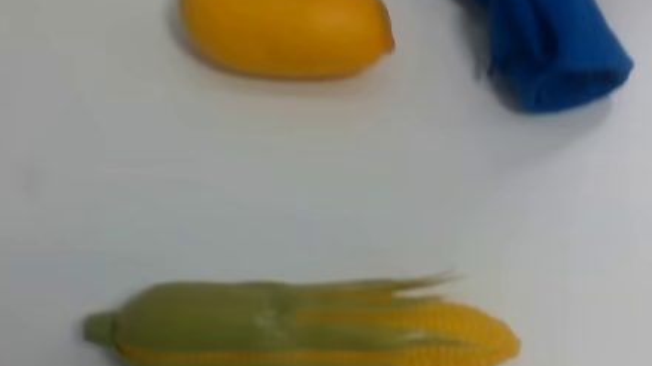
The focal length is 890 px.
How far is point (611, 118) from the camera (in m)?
0.520
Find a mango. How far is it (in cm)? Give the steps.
Pixel: (285, 21)
Edge pixels: (180, 20), (389, 20)
Apparent size = 389 − 180 = 209 px
Actual size ≈ 11.5 cm
Depth = focal length × actual size / apparent size = 890 × 11.5 / 209 = 49.0 cm
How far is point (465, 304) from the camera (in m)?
0.459
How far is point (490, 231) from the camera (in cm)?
48.1
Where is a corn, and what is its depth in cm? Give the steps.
Pixel: (304, 334)
Edge pixels: (84, 336), (509, 329)
Apparent size = √((509 − 84)² + (336 − 329)²) = 425 px
Actual size ≈ 20.0 cm
Depth = focal length × actual size / apparent size = 890 × 20.0 / 425 = 41.9 cm
